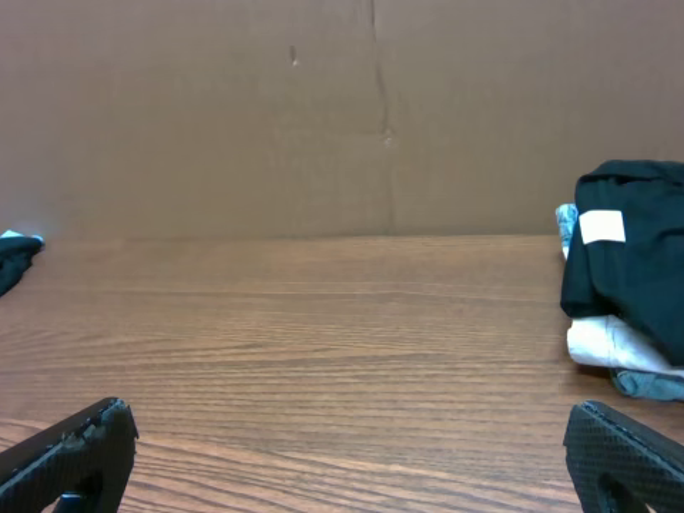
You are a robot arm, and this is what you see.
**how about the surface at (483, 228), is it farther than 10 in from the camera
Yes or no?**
yes

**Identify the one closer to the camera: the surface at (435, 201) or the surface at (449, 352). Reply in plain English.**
The surface at (449, 352), by the look of it.

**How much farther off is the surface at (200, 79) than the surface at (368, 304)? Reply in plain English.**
Just about 4.1 in.

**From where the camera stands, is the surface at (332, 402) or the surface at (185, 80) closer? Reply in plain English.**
Closer: the surface at (332, 402)

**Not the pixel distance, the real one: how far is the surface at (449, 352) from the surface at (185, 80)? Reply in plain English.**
Approximately 18.6 in.

